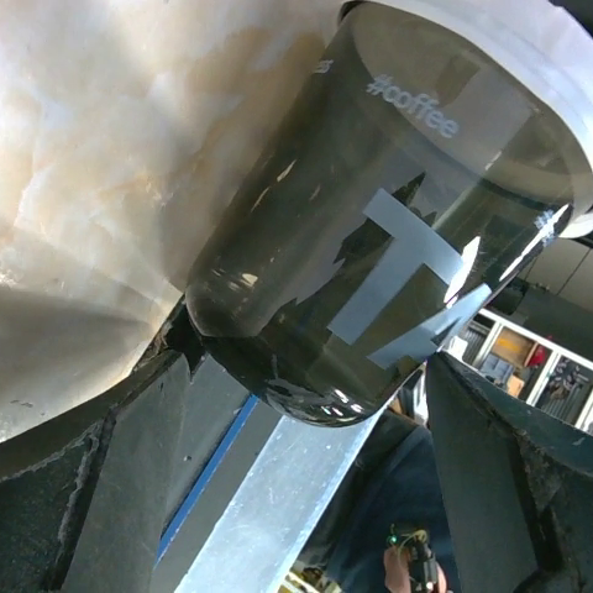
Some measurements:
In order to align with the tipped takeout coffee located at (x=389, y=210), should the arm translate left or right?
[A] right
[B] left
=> [A]
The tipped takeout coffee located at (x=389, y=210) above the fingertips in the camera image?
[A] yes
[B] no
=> [A]
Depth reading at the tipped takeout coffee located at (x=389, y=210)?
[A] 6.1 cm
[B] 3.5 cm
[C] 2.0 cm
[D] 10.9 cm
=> [D]
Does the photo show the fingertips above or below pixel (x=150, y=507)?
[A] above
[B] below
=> [A]
